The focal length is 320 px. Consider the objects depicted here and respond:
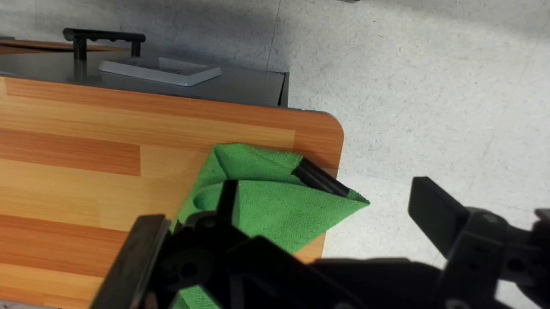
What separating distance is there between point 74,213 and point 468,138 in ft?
2.63

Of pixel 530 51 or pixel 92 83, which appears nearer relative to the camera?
pixel 92 83

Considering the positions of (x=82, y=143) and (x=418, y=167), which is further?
(x=418, y=167)

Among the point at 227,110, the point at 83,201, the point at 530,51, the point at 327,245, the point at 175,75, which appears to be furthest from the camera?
the point at 327,245

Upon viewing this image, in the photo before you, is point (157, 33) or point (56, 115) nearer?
point (56, 115)

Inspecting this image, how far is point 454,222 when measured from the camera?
0.13m

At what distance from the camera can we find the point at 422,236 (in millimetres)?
852

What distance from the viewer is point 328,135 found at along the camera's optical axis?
26.1 centimetres

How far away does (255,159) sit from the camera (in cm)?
26.8

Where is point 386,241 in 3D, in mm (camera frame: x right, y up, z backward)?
(305, -236, -866)

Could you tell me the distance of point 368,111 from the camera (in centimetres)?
75.7

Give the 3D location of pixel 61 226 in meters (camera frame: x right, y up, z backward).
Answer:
(-0.209, -0.070, -0.309)

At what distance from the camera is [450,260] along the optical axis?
87 millimetres

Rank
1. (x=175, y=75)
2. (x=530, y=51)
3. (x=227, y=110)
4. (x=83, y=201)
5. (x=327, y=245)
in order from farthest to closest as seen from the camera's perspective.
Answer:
1. (x=327, y=245)
2. (x=530, y=51)
3. (x=175, y=75)
4. (x=83, y=201)
5. (x=227, y=110)

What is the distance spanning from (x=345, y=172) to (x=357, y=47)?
304mm

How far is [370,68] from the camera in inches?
28.65

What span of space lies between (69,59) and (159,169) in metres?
0.25

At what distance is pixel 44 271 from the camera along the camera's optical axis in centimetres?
32.7

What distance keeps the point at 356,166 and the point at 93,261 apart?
2.053 feet

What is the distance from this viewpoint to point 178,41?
0.76 m

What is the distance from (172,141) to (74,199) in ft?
0.38

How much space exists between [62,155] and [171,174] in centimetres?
10.0

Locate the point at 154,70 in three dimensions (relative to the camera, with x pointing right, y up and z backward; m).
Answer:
(-0.140, 0.099, -0.367)
